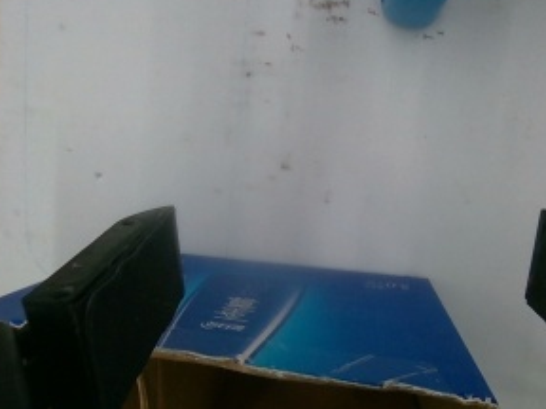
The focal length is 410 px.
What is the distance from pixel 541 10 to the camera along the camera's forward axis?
27.5 cm

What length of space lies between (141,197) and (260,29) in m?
0.16

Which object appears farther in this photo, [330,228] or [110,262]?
[330,228]

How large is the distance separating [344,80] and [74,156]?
22.6 cm

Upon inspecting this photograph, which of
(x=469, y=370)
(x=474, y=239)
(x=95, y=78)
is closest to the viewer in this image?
(x=469, y=370)

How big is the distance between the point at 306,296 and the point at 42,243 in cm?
24.2

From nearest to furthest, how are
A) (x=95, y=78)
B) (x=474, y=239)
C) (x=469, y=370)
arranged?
1. (x=469, y=370)
2. (x=474, y=239)
3. (x=95, y=78)

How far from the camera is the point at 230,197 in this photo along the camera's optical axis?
0.33 m

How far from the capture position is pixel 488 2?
0.922 ft

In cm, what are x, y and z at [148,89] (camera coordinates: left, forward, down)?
(9.7, 33.4, -9.1)

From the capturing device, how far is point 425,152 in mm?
302

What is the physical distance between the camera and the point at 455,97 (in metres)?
0.29

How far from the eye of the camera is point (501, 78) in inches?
11.25

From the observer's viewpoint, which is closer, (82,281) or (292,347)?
(82,281)

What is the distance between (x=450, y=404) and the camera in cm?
20.0

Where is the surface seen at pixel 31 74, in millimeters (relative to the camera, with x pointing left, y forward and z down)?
(195, 351, -105)

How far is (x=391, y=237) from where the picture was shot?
0.31m

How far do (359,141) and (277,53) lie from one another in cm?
9.1

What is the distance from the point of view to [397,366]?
0.18 metres

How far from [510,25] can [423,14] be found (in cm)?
6.9

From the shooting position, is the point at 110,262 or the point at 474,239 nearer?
the point at 110,262

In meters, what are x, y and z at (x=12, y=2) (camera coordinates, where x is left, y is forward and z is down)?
(0.206, 0.346, -0.161)

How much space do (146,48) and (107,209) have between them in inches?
5.26
